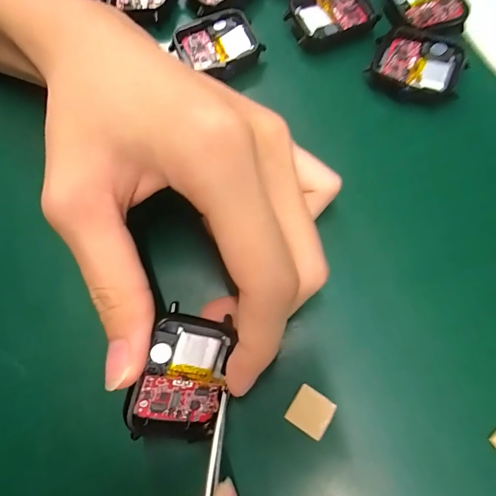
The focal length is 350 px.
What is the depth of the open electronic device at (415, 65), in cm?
18.6
